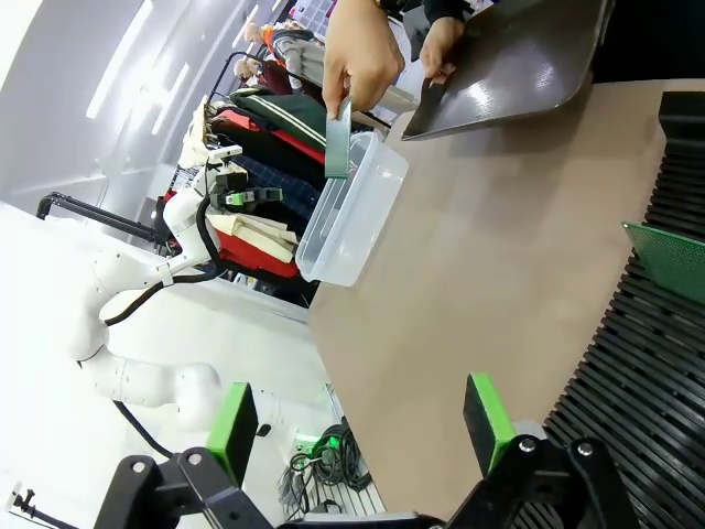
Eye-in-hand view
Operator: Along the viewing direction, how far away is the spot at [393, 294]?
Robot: 660 millimeters
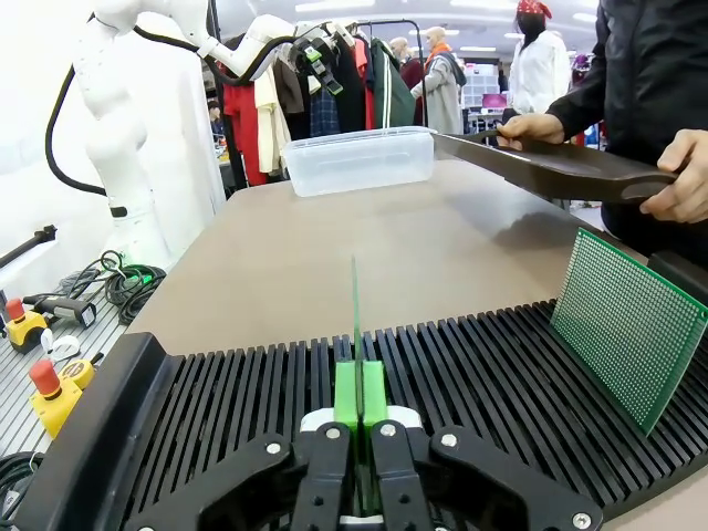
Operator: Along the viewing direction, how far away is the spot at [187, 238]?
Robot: 1913 millimeters
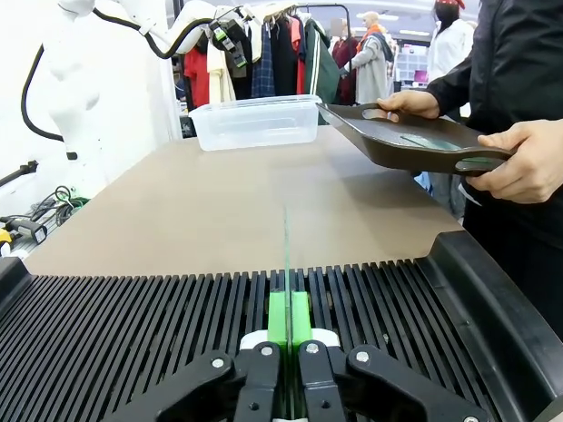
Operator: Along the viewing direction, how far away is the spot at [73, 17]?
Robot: 707 millimeters
